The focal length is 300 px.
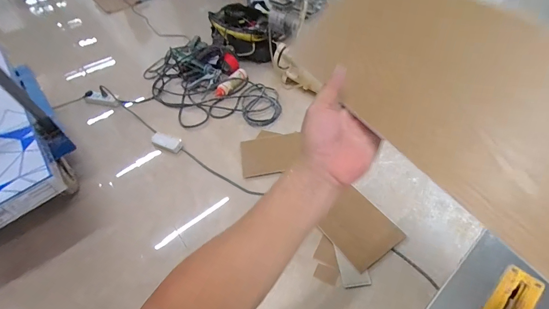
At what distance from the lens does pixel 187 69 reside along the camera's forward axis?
1624mm

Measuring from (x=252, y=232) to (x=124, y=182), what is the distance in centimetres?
105.9

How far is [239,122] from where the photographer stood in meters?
1.329

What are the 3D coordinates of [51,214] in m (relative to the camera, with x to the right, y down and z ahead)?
(-0.814, 0.220, 1.080)

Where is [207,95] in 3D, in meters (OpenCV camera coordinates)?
(-0.339, -0.297, 1.493)

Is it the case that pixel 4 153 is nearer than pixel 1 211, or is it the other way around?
pixel 1 211

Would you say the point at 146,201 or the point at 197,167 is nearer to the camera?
the point at 146,201

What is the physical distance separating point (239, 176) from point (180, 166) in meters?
0.227

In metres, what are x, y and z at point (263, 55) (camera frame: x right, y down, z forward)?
(-0.061, -0.543, 1.621)

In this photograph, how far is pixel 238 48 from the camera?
1.614m

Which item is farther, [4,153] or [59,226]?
[59,226]

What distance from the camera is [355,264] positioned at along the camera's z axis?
81.5 cm

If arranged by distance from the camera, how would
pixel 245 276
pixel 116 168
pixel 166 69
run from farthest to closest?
pixel 166 69 → pixel 116 168 → pixel 245 276

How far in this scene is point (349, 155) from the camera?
33.5 cm

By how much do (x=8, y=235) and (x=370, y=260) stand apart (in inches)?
47.26

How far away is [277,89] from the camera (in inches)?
57.41

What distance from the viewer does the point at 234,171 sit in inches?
45.34

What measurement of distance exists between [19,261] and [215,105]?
964 millimetres

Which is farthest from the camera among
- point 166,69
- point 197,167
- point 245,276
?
point 166,69

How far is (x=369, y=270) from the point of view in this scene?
80.7 cm

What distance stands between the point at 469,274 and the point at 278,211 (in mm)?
393

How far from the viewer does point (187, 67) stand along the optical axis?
1.620m

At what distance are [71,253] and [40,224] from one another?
25.6cm
